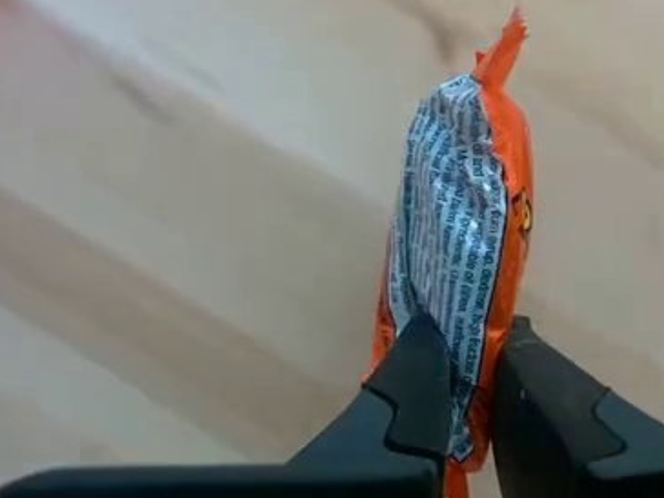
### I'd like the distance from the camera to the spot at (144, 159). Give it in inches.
Estimated at 6.1 in.

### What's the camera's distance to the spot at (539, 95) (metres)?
Maybe 0.132 m.

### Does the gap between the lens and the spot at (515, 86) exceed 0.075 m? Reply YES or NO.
YES

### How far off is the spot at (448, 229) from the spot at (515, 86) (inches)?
Roughly 2.4 in.

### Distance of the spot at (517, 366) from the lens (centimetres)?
Around 7.9 cm.

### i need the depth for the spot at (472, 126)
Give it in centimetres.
Its depth is about 9.0 cm.

